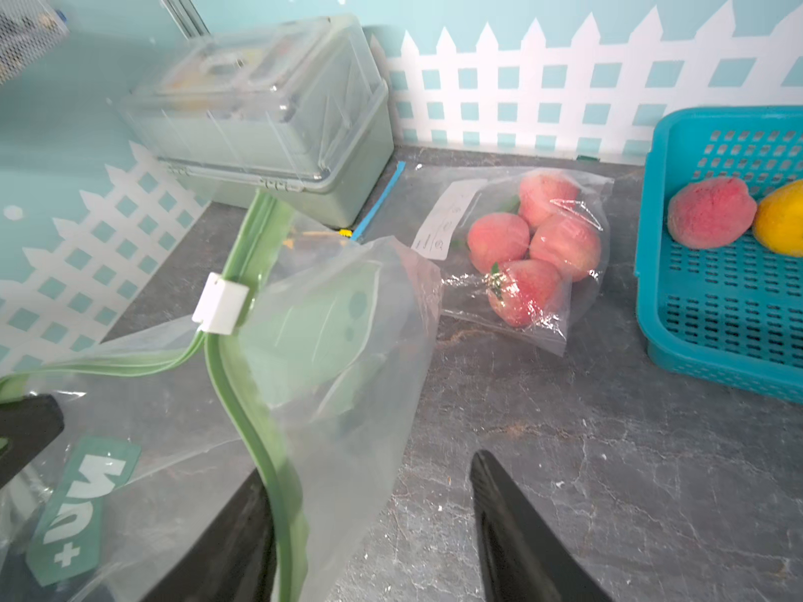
quick check: the basket @ x=645, y=234 left or right of the tool tip
=> right
If I wanted my jaws lined up with the peach @ x=710, y=211, how far would I slide sideways (millimeters)?
=> right by 330
Along the gripper's forward direction, how far do the fingertips have left to the basket @ x=645, y=234 (millimeters)? Leave out the unit.
=> 229
In the wrist camera, up or down from the end effector centerline, how far is the peach @ x=710, y=211 (millimeters)?
=> up by 4
